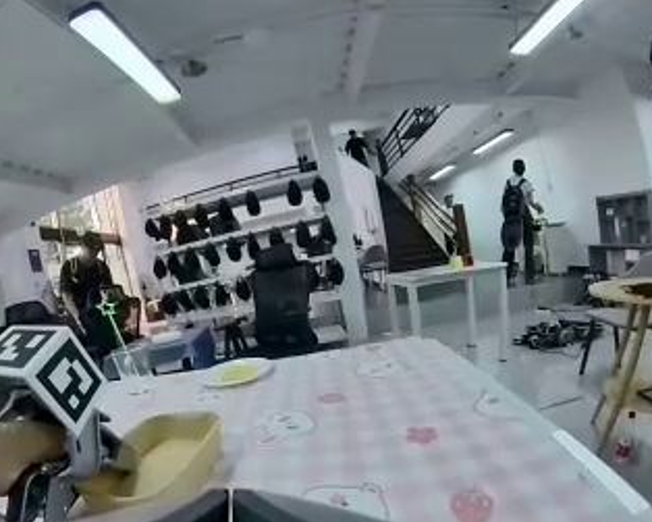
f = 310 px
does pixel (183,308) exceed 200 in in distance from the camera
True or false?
False.
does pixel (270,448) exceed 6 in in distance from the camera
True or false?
True.
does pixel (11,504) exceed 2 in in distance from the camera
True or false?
True.
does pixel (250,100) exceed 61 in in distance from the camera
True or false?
True.
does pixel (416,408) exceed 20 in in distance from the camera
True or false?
False.
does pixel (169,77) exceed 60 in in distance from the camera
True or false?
True.
